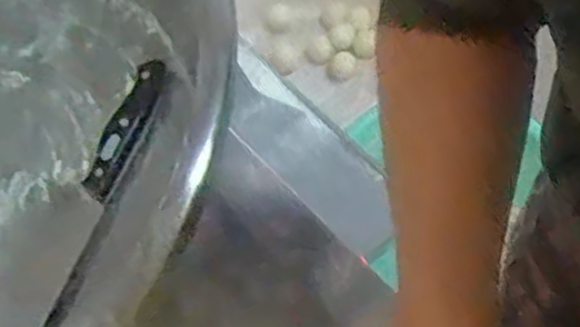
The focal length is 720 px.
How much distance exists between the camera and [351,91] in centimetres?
158.3

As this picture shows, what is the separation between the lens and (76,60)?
2.204 ft

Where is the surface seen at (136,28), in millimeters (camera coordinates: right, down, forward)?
(-123, -112, 663)

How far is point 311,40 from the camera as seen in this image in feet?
5.657

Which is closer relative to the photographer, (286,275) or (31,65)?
(286,275)

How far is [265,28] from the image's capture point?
5.491 feet

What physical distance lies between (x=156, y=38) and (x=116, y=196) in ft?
0.454

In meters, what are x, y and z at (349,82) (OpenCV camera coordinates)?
(0.138, -0.178, 1.630)

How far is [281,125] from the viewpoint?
1.394 m

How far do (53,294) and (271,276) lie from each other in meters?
0.163

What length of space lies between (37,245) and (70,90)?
0.131m

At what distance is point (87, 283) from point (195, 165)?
220 mm

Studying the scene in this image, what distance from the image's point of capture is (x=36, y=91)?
2.183 ft

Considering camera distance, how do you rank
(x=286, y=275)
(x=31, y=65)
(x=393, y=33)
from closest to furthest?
(x=393, y=33)
(x=286, y=275)
(x=31, y=65)

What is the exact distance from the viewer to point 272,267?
23.65 inches

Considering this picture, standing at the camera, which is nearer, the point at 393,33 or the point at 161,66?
the point at 393,33

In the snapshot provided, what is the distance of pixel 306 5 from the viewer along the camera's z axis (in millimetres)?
1709

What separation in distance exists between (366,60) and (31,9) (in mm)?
1059

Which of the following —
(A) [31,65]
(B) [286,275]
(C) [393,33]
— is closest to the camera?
(C) [393,33]

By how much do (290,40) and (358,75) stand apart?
0.181 m

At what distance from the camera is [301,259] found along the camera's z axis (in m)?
0.606

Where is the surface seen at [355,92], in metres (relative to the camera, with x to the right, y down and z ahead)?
(0.144, -0.151, 1.567)
